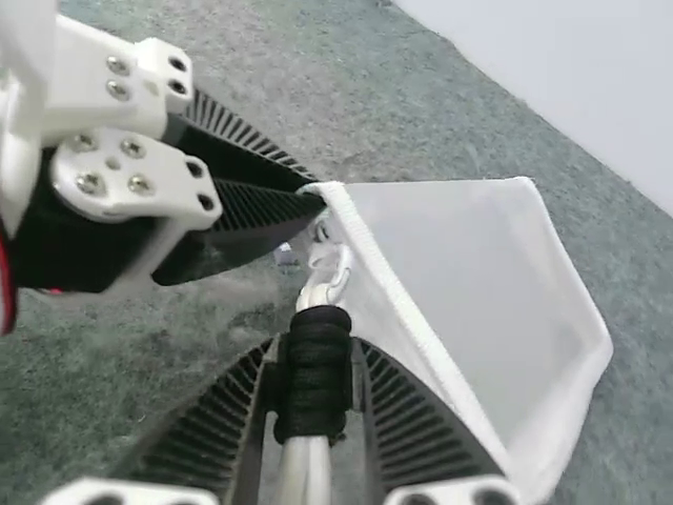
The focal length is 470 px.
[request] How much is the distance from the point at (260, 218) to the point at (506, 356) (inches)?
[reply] 6.5in
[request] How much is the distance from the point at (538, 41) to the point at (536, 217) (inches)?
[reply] 8.1in
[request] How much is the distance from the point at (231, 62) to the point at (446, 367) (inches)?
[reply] 12.4in
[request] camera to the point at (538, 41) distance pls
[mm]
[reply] 422mm
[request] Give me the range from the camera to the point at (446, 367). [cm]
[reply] 16.0cm
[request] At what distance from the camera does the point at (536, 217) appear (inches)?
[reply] 12.1in
